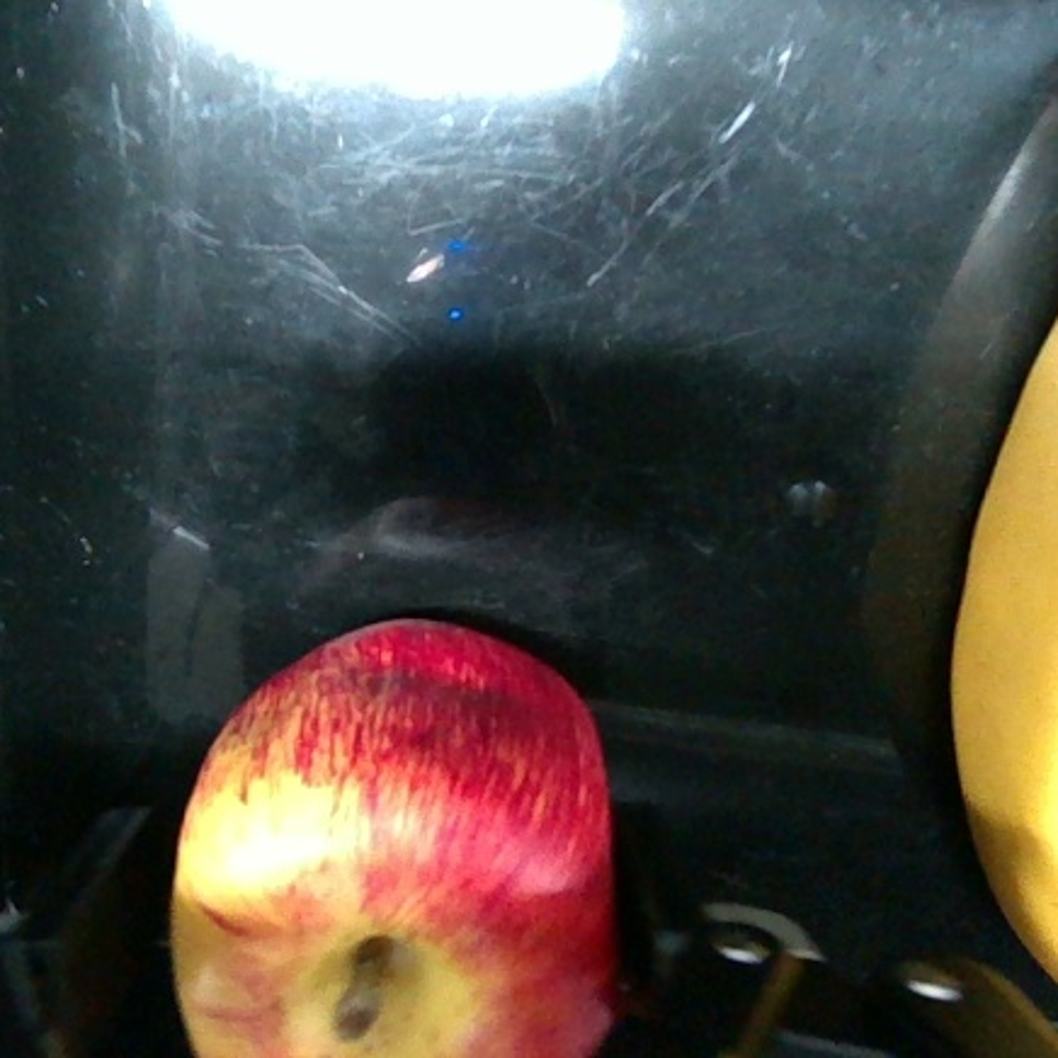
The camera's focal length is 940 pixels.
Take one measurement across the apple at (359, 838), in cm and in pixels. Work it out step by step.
Physical size ~ 5.8 cm
Opposite edges: (180, 838), (612, 838)
Apparent size = 612 - 180 = 432 px
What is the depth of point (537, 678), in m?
0.146
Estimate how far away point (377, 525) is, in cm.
17.2
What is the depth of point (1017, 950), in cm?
19.1
